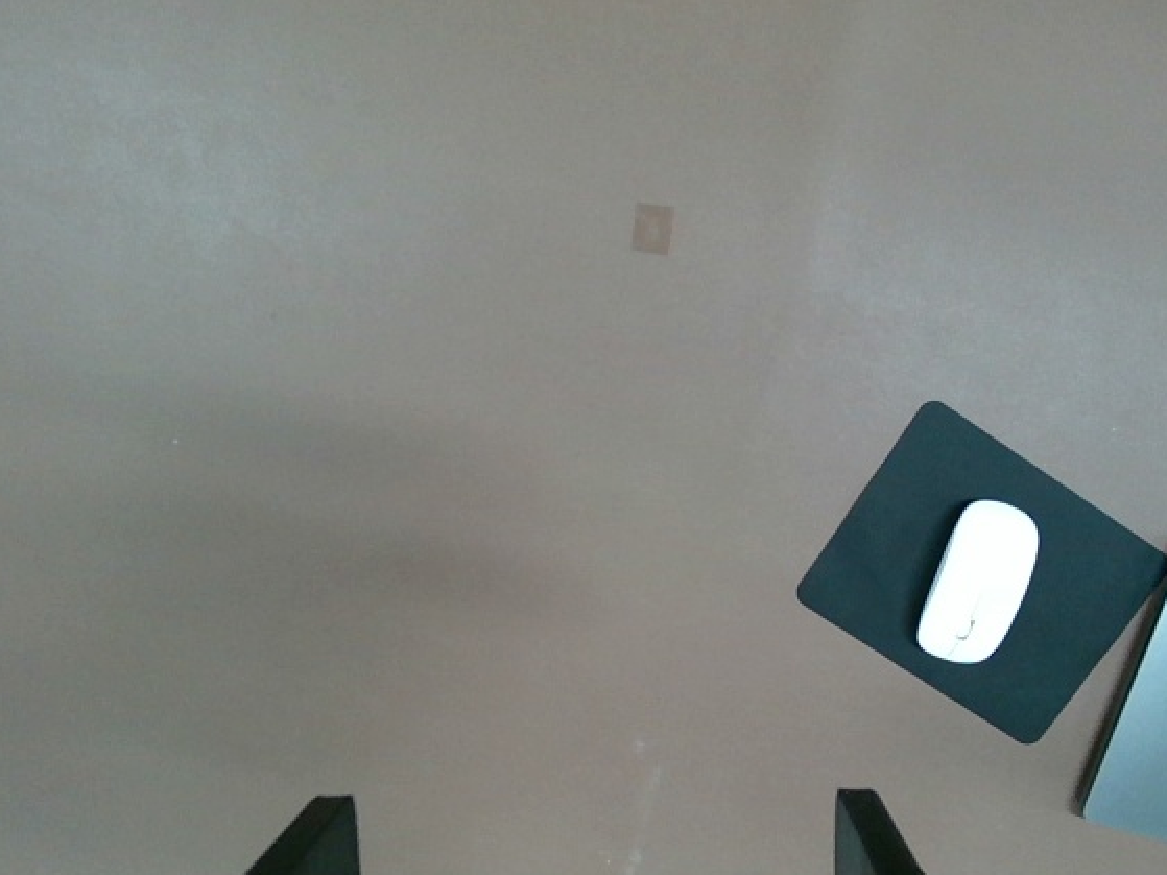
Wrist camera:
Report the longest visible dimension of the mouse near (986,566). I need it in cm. 10.9 centimeters.
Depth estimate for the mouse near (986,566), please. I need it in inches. 20.8 inches.
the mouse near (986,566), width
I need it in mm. 60 millimeters.
